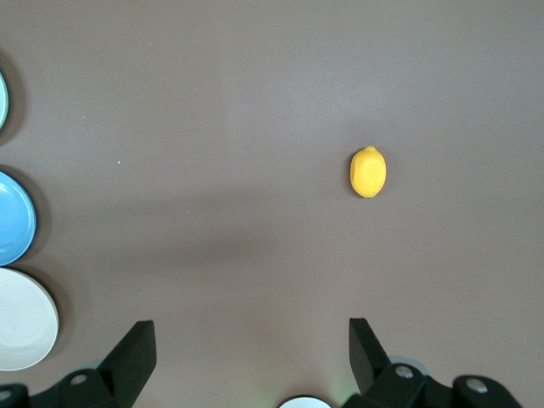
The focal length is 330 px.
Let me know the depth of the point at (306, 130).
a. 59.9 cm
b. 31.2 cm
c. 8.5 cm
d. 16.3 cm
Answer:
a.
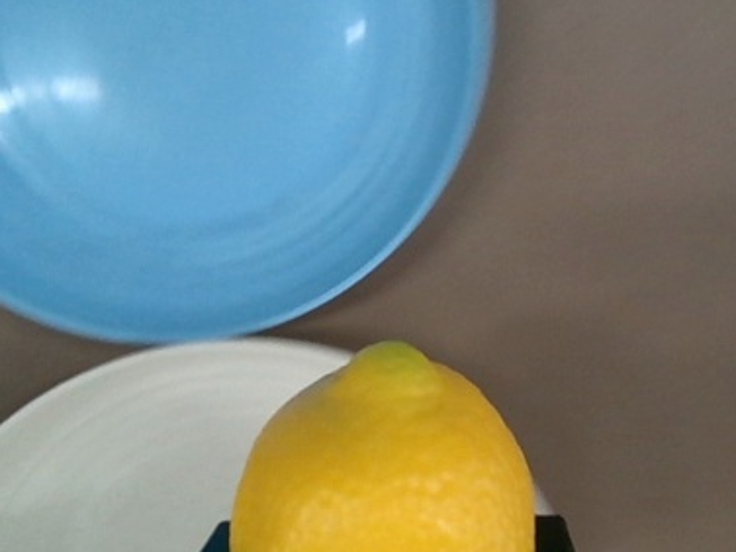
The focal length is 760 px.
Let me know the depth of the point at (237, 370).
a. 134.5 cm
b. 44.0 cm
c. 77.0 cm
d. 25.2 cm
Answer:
d.
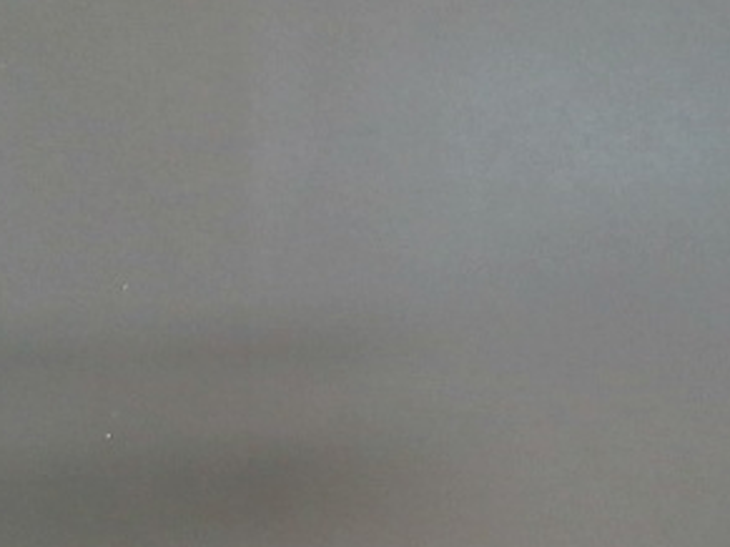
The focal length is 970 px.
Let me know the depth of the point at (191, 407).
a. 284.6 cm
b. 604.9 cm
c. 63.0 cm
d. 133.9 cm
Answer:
c.
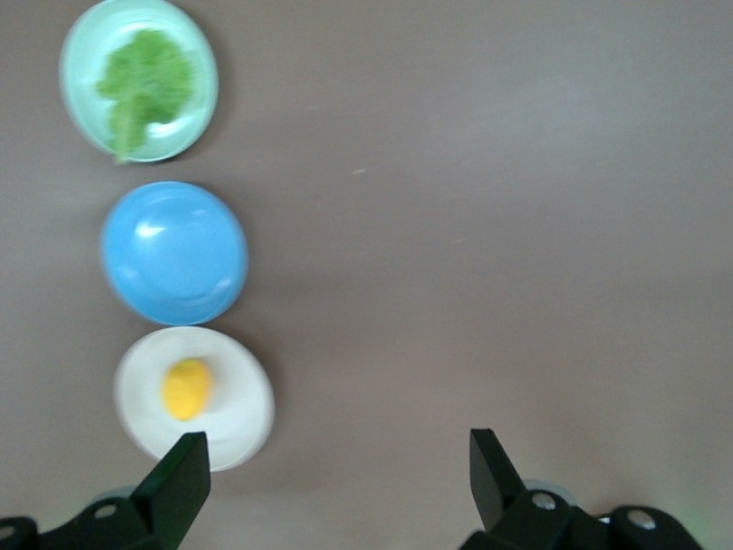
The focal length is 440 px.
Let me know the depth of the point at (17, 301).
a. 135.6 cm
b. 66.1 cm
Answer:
b.
